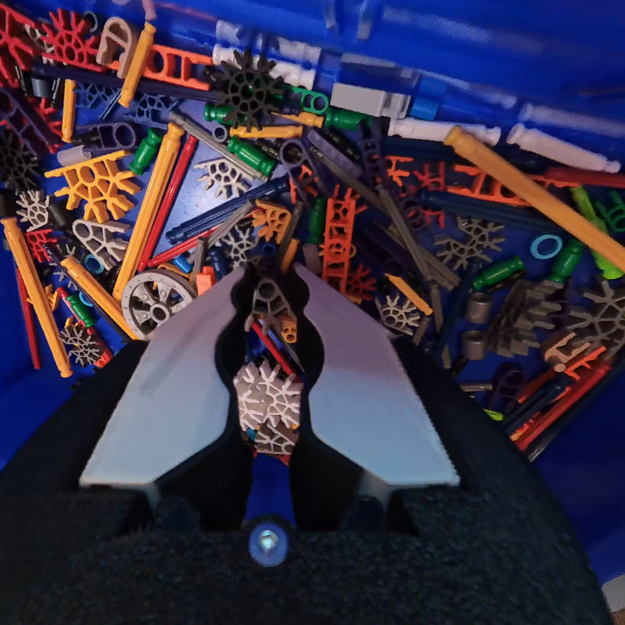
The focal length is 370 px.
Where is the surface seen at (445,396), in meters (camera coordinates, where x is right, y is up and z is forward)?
(0.027, -0.018, 0.083)

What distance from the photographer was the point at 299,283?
0.397ft

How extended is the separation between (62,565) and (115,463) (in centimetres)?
1.6

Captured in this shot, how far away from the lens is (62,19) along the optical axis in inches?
4.19

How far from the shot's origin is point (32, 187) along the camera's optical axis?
138mm

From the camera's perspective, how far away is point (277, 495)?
0.192m

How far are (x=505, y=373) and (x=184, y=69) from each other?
16.6cm

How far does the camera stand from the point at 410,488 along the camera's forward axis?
6.5cm

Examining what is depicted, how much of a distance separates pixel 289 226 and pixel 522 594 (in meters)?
0.116

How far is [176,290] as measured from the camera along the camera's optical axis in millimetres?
151

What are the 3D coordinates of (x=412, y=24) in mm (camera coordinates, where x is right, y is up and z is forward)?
(16, 47, 62)

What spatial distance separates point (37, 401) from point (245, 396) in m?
0.121

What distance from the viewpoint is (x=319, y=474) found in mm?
72

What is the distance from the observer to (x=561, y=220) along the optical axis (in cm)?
12.4

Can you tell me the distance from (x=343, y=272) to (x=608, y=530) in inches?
5.15

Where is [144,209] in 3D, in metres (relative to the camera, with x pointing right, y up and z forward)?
(-0.068, 0.041, 0.139)

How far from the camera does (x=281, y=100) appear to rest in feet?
0.383

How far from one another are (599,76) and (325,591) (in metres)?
0.087
